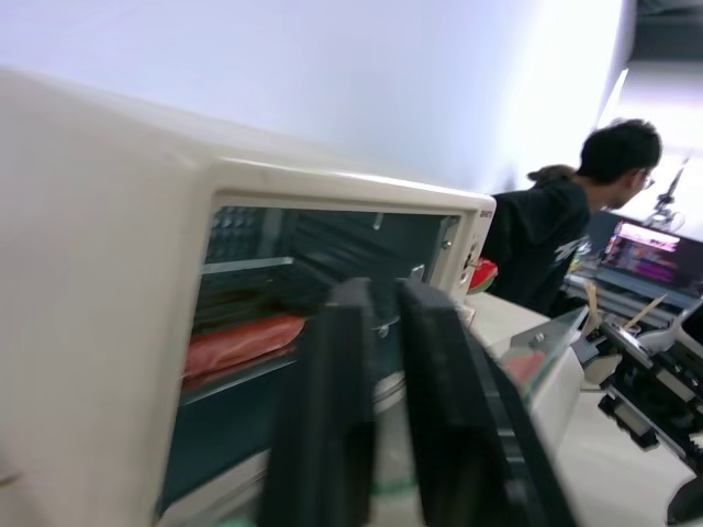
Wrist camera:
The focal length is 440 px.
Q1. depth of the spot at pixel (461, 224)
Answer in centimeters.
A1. Somewhere near 38.4 centimeters.

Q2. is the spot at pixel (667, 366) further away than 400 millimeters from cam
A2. No

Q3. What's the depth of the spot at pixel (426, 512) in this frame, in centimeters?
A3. Depth: 7.0 centimeters.

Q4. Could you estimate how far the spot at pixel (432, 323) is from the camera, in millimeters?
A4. Somewhere near 73 millimeters.

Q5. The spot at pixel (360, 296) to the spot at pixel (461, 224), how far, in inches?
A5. It's about 12.6 inches.

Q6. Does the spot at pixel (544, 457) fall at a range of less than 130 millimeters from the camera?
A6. Yes

